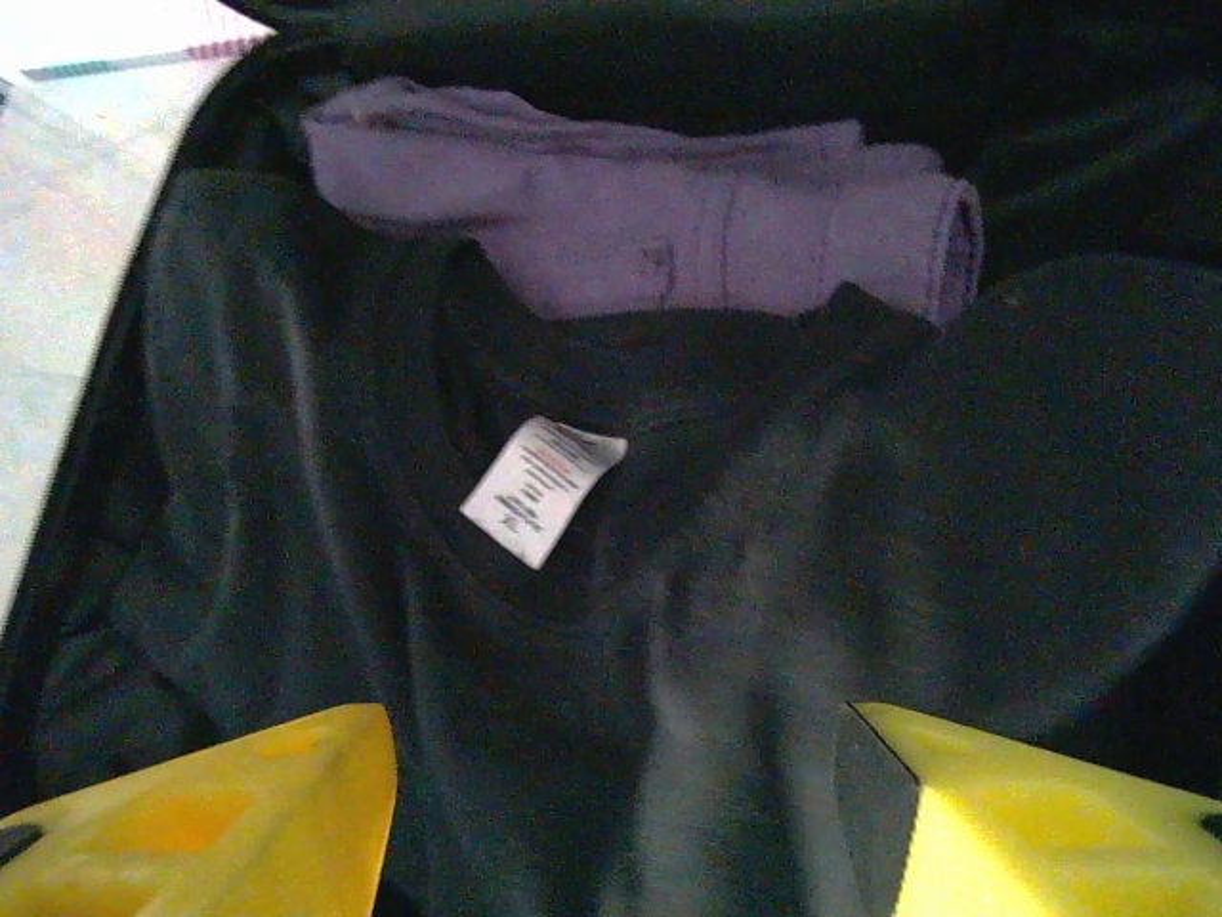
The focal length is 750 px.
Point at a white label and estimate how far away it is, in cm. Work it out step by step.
Pixel: (539, 488)
Edges: (497, 541), (579, 430)
Span in pixels = √((579 - 497)² + (541 - 430)²) = 138 px
Physical span ≈ 4.1 cm
Distance from the camera = focal length · physical span / span in pixels = 750 · 4.1 / 138 = 22.3 cm
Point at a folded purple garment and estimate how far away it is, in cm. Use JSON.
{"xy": [652, 211], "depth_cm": 25.0}
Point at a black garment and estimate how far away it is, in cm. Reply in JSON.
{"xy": [344, 476], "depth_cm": 23.5}
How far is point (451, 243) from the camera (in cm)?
25.6
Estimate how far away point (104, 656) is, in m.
0.291
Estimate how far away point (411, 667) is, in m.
0.228
